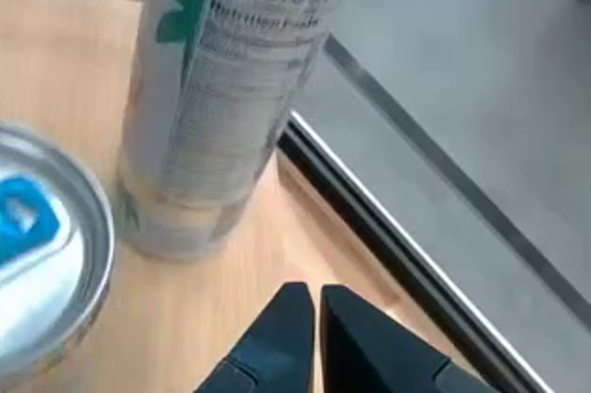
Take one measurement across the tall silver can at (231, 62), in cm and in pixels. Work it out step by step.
True span ≈ 5.2 cm
Edge pixels: (137, 47), (308, 75)
Span in the image = √((308 - 137)² + (75 - 47)²) = 173 px
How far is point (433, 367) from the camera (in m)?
0.073
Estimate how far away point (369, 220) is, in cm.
47.8
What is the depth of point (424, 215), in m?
1.674
